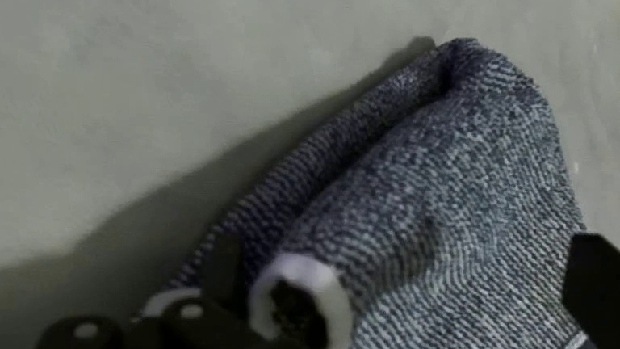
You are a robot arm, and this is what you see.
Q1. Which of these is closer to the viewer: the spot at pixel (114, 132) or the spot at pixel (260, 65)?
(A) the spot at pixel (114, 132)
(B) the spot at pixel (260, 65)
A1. (A)

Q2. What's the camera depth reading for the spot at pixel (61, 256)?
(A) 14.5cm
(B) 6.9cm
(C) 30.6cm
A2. (A)

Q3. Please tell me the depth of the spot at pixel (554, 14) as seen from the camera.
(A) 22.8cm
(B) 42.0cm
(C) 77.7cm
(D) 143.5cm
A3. (B)

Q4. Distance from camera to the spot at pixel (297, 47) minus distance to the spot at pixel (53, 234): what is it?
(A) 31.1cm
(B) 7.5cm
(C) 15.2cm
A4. (B)

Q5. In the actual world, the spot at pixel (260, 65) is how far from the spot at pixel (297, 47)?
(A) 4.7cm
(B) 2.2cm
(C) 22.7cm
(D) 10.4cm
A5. (B)

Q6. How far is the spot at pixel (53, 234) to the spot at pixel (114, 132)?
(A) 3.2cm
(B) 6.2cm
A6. (A)

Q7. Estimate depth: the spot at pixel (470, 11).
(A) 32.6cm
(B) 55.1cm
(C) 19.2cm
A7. (A)

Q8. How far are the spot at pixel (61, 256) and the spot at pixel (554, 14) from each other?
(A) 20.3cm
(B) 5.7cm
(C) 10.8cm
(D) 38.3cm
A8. (D)

